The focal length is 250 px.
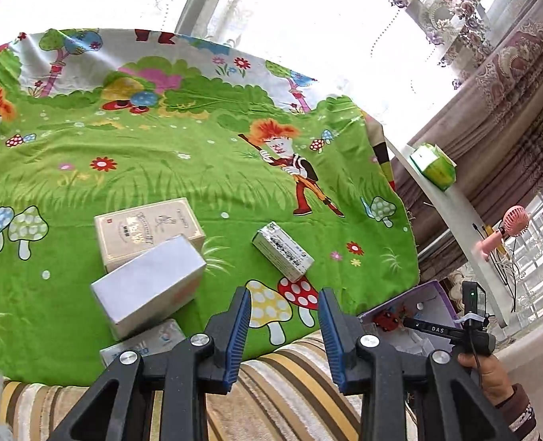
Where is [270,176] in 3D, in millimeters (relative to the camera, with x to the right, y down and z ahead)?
(-1, -75, 418)

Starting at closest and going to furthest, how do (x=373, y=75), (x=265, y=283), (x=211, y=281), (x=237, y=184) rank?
(x=211, y=281) < (x=265, y=283) < (x=237, y=184) < (x=373, y=75)

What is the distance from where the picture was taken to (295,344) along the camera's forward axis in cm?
21.9

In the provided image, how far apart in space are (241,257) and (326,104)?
44.6 cm

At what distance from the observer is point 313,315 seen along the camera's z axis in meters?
0.273

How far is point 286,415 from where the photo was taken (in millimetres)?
125

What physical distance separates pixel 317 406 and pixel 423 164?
2.229 ft

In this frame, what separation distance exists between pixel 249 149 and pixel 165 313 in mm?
344

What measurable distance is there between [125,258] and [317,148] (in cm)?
44.3

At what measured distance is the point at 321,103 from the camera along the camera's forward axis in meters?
0.546

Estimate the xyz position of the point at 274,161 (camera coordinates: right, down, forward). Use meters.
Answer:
(0.005, -0.112, 0.458)

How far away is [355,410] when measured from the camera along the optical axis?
13.5 cm

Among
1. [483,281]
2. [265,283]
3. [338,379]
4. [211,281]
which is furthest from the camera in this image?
[483,281]

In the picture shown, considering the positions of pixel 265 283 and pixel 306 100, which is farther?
pixel 306 100

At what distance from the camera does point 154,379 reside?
6.2 centimetres

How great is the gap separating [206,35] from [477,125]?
1075 mm

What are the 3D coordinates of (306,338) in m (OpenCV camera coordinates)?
(0.036, 0.123, 0.234)

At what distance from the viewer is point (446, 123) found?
75.0cm

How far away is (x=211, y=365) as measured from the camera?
2.75 inches

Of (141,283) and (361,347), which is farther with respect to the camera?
(141,283)

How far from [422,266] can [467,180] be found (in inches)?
27.32

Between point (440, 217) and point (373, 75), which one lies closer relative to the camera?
point (373, 75)

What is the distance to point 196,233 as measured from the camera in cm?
21.7
